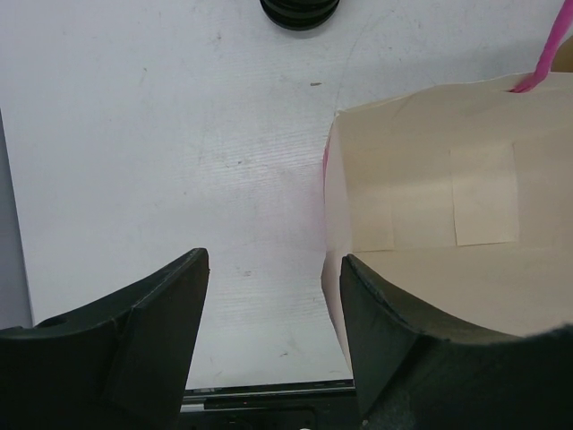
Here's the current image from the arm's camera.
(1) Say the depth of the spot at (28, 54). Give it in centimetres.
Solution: 42.8
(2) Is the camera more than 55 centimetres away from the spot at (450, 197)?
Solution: no
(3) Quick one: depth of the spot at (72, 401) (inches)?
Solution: 2.4
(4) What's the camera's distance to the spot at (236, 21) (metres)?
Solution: 0.402
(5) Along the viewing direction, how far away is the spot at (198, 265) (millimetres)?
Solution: 135
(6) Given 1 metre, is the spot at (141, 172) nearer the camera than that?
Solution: yes
